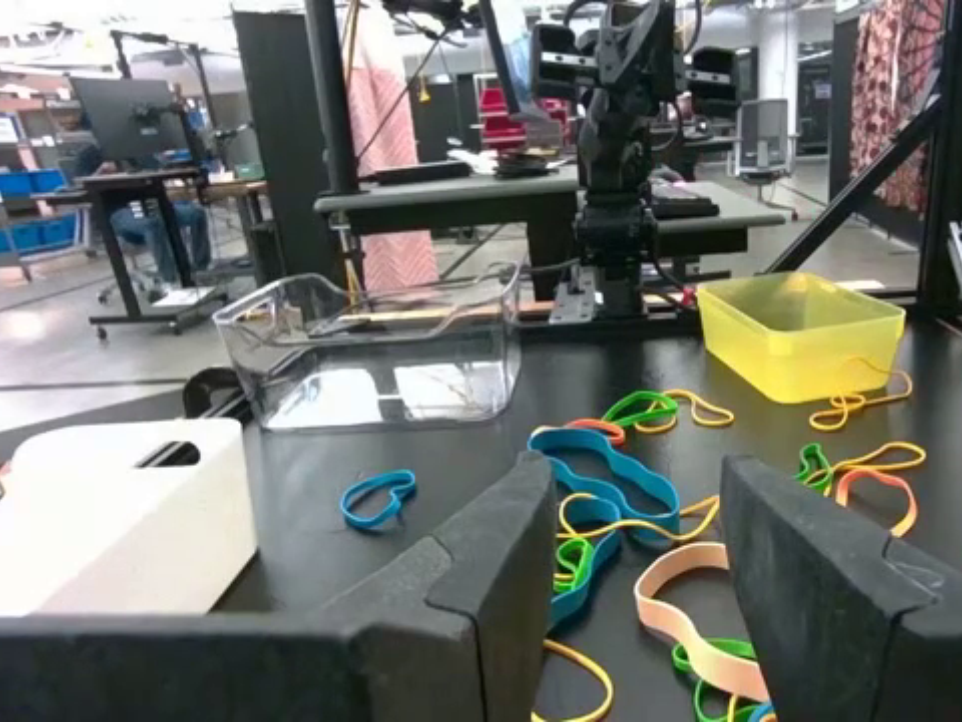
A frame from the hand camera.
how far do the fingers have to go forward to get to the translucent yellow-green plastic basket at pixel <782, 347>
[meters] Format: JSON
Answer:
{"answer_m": 0.400}
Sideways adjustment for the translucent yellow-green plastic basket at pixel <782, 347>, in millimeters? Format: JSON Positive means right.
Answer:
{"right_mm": 151}
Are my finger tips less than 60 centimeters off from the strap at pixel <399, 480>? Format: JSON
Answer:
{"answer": true}
